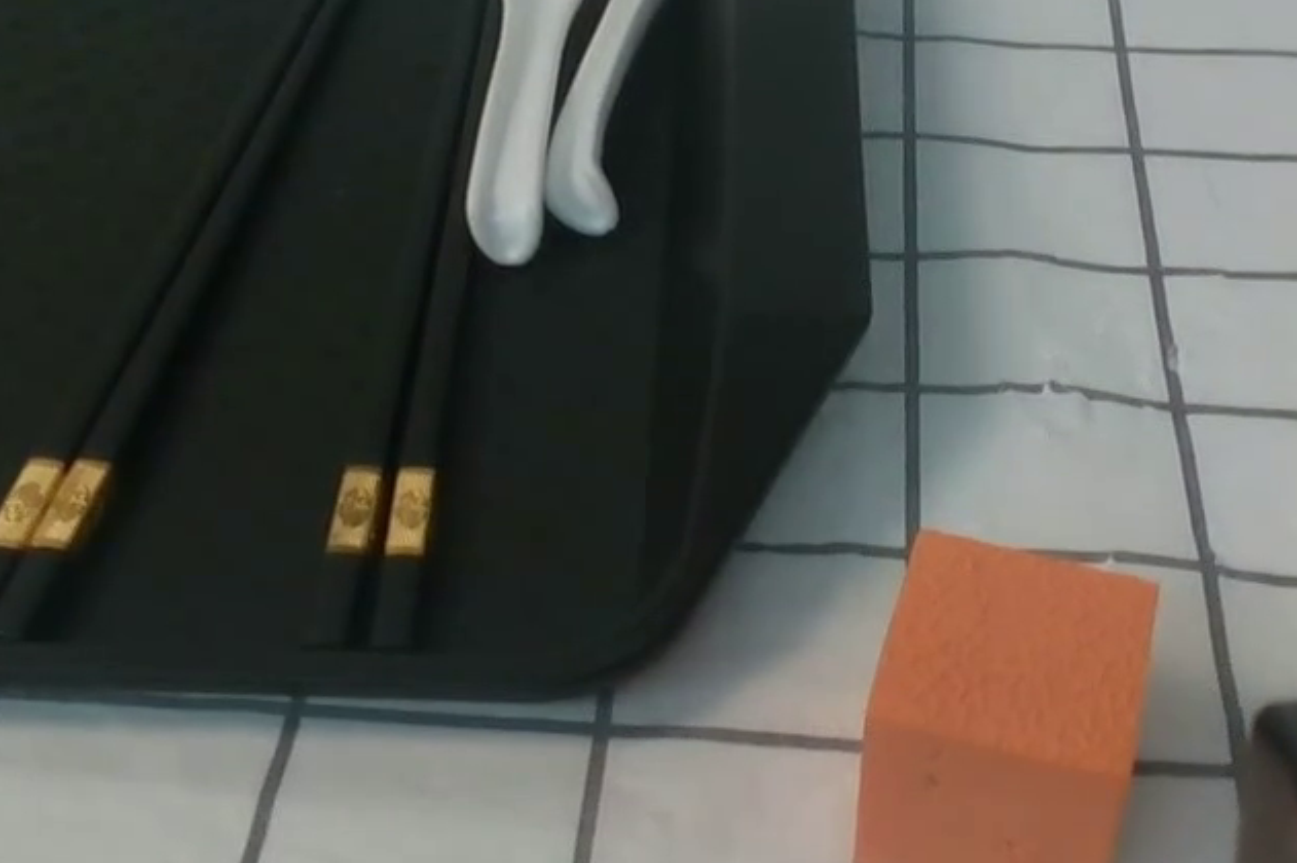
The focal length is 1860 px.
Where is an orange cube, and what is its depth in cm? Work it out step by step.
Position in the image: (1006, 724)
Endpoints: (870, 699), (1135, 758)
Apparent size = √((1135 - 870)² + (758 - 699)²) = 271 px
Actual size ≈ 3.3 cm
Distance = focal length · actual size / apparent size = 1860 · 3.3 / 271 = 22.6 cm
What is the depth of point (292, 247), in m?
0.354
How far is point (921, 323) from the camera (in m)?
0.336
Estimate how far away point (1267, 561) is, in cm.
29.2
